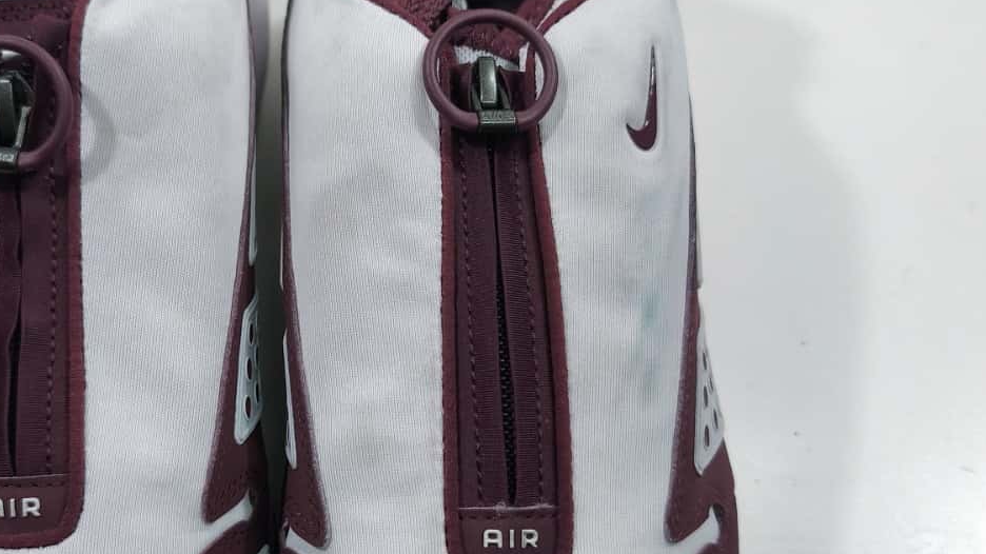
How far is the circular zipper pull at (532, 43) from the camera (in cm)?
25.8
